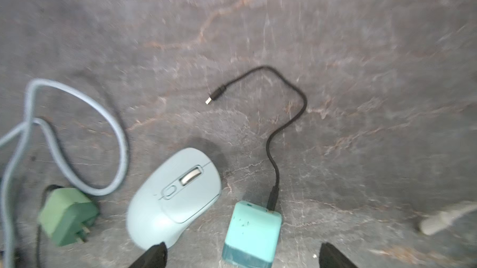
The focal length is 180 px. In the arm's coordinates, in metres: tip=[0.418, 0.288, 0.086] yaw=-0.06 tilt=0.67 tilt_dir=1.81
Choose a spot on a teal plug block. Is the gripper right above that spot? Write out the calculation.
Teal plug block: pixel (252, 235)
Where the gripper would land: (257, 230)
Error right in the picture ≈ -0.005 m
Error up in the picture ≈ -0.004 m
Picture right, in the arm's axes = (cos(yaw), sin(yaw)) = (cos(-0.06), sin(-0.06)) = (0.998, -0.060)
Picture up, in the arm's axes = (-sin(yaw), cos(yaw)) = (0.060, 0.998)
Move = error right × picture right + error up × picture up = -0.005 × (0.998, -0.060) + (-0.004) × (0.060, 0.998) = (-0.005, -0.004) m
New position = tip + move = (0.418, 0.288) + (-0.005, -0.004) = (0.413, 0.284) m
Length of the move = √((-0.005)² + (-0.004)²) = 0.006 m
Lined up (within 0.02 m)? 0.006 < 0.02, so yes
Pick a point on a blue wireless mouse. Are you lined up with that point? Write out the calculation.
Blue wireless mouse: pixel (173, 196)
Where the gripper would land: (257, 230)
Error right in the picture ≈ -0.072 m
Error up in the picture ≈ 0.024 m
Picture right, in the arm's axes = (cos(yaw), sin(yaw)) = (cos(-0.06), sin(-0.06)) = (0.998, -0.060)
Picture up, in the arm's axes = (-sin(yaw), cos(yaw)) = (0.060, 0.998)
Move = error right × picture right + error up × picture up = -0.072 × (0.998, -0.060) + 0.024 × (0.060, 0.998) = (-0.070, 0.028) m
New position = tip + move = (0.418, 0.288) + (-0.070, 0.028) = (0.348, 0.316) m
Length of the move = √((-0.070)² + 0.028²) = 0.075 m
Lined up (within 0.02 m)? 0.075 ≥ 0.02, so no
